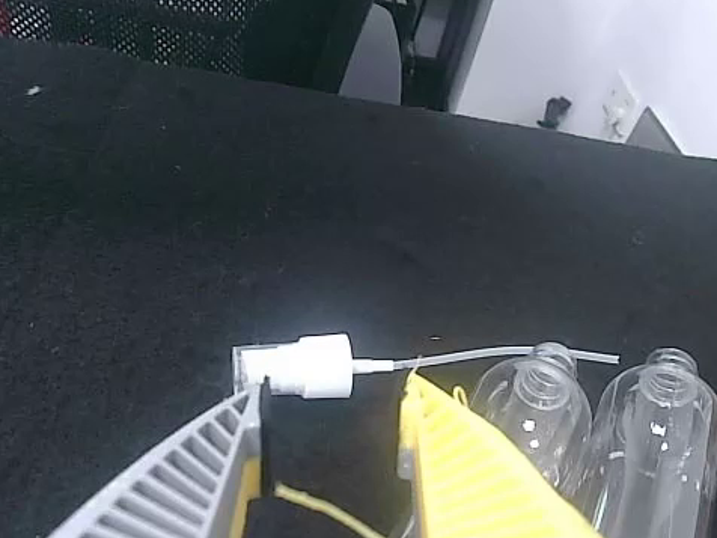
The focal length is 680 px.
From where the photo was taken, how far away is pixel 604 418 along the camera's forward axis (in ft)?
0.792

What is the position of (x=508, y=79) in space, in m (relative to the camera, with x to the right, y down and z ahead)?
(0.467, -0.591, 2.171)

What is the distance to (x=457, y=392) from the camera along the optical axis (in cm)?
26.3

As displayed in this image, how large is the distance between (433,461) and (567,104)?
7.205 ft

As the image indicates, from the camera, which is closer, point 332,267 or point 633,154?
point 332,267

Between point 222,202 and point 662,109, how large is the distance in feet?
5.144

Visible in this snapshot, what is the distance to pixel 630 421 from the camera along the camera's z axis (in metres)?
0.231

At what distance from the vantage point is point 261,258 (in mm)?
305

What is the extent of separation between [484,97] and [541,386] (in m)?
2.122

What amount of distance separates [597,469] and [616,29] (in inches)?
77.59

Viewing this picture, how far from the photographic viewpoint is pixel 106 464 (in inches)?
8.52

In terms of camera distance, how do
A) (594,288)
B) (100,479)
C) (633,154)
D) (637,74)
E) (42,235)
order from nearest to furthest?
(100,479) < (42,235) < (594,288) < (633,154) < (637,74)

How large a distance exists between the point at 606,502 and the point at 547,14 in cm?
203.3

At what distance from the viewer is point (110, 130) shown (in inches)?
13.88

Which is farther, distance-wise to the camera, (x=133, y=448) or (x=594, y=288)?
(x=594, y=288)

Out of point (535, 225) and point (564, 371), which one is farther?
point (535, 225)

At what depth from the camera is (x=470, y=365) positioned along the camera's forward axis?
11.23 inches

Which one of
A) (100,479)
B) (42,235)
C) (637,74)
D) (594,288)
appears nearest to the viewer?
(100,479)

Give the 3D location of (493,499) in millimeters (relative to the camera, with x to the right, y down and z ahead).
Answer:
(20, 34, 101)

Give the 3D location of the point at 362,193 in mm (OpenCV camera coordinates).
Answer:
(2, -39, 360)

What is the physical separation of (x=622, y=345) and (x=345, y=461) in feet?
0.501

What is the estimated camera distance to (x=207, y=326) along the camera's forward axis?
0.881ft

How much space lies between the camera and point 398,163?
15.36 inches
